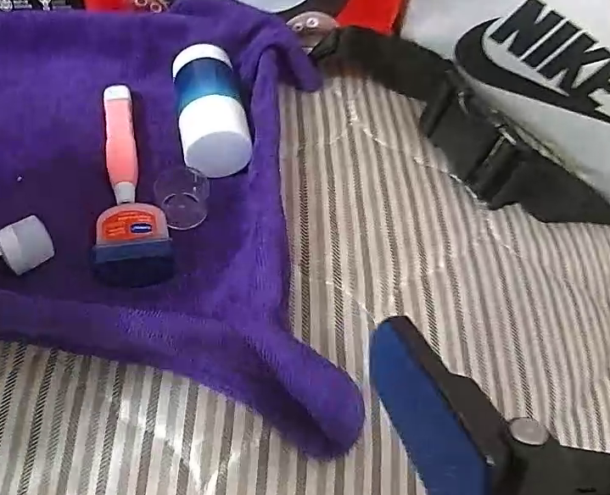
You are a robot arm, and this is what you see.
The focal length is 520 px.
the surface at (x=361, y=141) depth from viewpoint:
0.313 m
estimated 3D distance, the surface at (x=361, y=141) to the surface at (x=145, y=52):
0.147 m
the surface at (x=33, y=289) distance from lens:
0.217 m
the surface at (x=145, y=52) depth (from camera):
0.300 m
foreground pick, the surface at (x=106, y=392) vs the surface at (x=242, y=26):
The surface at (x=106, y=392)
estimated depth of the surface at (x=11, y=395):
0.193 m
